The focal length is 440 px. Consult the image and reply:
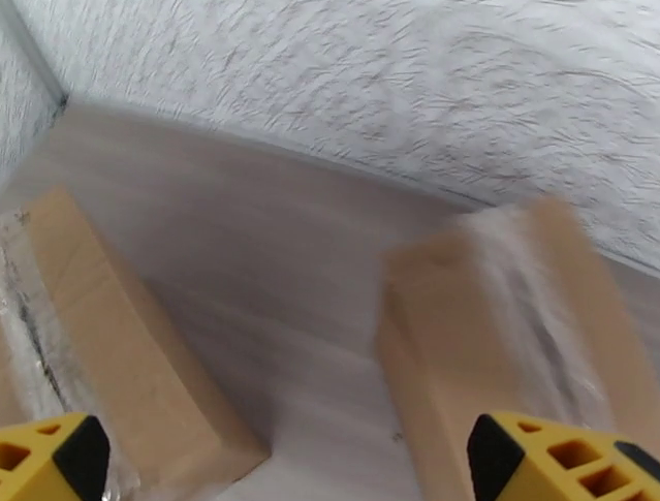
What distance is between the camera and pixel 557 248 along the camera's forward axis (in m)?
0.230

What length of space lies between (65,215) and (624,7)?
439 mm

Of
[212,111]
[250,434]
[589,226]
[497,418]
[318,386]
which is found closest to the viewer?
[497,418]

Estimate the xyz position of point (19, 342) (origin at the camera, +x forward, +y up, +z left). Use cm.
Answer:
(21.7, -6.3, 19.7)

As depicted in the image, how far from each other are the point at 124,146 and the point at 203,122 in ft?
0.370

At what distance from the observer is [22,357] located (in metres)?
0.213

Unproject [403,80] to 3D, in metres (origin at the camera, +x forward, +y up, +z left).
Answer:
(0.374, 0.155, -0.070)

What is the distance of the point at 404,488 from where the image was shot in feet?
1.034

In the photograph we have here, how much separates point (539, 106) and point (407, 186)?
17.4 cm

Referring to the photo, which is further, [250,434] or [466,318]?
[250,434]

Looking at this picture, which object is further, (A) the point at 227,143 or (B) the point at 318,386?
(A) the point at 227,143

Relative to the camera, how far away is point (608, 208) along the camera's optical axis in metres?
0.382

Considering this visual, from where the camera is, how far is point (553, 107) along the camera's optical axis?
12.77 inches

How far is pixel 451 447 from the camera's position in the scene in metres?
0.187

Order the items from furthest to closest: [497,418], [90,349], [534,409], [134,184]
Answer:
[134,184] → [90,349] → [534,409] → [497,418]

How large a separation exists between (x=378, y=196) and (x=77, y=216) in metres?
0.297

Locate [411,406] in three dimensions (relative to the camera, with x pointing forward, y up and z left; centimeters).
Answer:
(25.6, -9.8, -5.2)

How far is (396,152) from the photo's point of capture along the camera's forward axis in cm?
45.9

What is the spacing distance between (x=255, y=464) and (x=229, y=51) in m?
0.404

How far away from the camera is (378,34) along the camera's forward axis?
0.340m

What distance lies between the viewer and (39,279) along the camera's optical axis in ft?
0.780

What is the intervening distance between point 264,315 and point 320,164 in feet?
0.597

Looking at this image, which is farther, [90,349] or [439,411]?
[90,349]
